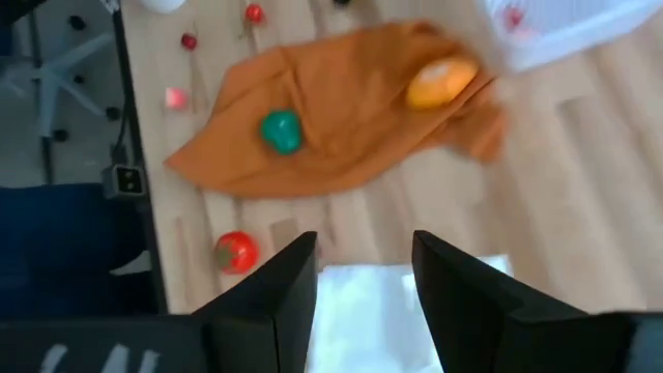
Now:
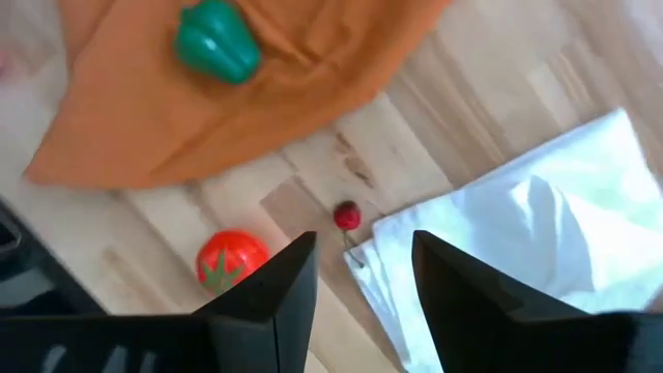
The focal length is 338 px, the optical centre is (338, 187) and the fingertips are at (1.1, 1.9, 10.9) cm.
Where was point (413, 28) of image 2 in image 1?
[386, 158]
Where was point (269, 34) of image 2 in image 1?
[310, 135]
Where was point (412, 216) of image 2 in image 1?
[348, 270]
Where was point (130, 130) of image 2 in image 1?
[221, 158]
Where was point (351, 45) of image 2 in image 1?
[352, 155]
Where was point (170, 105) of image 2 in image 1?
[246, 153]
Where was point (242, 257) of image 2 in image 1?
[240, 248]
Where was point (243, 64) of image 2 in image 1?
[287, 146]
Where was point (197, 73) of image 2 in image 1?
[265, 142]
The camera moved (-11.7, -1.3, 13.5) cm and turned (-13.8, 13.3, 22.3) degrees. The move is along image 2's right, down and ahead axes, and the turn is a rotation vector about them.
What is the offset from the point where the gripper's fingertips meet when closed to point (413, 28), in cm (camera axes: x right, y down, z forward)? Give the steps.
In image 1: (386, 158)
Lens distortion: small
Corrected for the turn = (386, 158) rotated by (13.8, -13.3, -22.3) degrees = (277, 73)
Shift in x = 277 - 413 = -136 px
Pixels from centre = 277 - 338 = -61 px
Depth = (focal length * move right - pixels from centre * move ahead) / shift = (338 * (-11.7) - (-61) * 13.5) / (-136) = (-3954.6 - (-823.5)) / (-136) = -3131.1 / (-136) = 23.0 cm
Right of the camera = (x - centre x) * depth / focal length = (413 - 338) * 23.0 / 338 = 5.1 cm
Down from the camera = (y - centre y) * depth / focal length = (28 - 187) * 23.0 / 338 = -10.8 cm
Offset = (right, down, depth) - fingertips = (5.1, -10.8, 23.0) - (1.1, 1.9, 10.9) = (4.0, -12.7, 12.1) cm
Between the fingers? no
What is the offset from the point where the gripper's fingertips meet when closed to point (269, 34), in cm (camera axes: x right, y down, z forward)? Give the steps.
In image 1: (310, 135)
Lens distortion: small
Corrected for the turn = (310, 135) rotated by (13.8, -13.3, -22.3) degrees = (188, 76)
Shift in x = 188 - 269 = -81 px
Pixels from centre = 188 - 338 = -150 px
Depth = (focal length * move right - pixels from centre * move ahead) / shift = (338 * (-11.7) - (-150) * 13.5) / (-81) = (-3954.6 - (-2025)) / (-81) = -1929.6 / (-81) = 23.8 cm
Right of the camera = (x - centre x) * depth / focal length = (269 - 338) * 23.8 / 338 = -4.9 cm
Down from the camera = (y - centre y) * depth / focal length = (34 - 187) * 23.8 / 338 = -10.8 cm
Offset = (right, down, depth) - fingertips = (-4.9, -10.8, 23.8) - (1.1, 1.9, 10.9) = (-6.0, -12.7, 12.9) cm
Between the fingers? no
